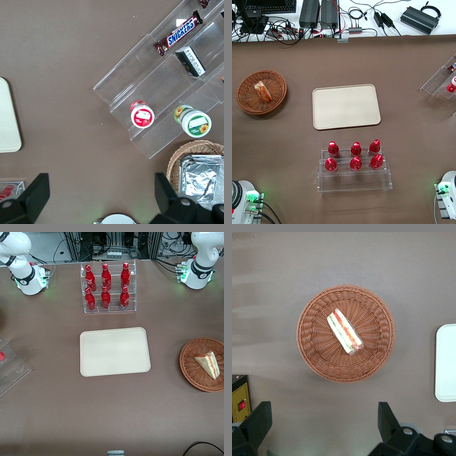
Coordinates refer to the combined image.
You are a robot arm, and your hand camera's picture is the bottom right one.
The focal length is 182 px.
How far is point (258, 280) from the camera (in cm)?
57.0
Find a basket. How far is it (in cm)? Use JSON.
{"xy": [315, 353], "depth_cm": 58.5}
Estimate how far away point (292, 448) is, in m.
0.676
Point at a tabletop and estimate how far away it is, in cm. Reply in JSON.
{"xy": [329, 260], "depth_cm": 55.2}
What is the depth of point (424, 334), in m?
0.583
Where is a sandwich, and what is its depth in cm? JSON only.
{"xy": [345, 331], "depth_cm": 49.2}
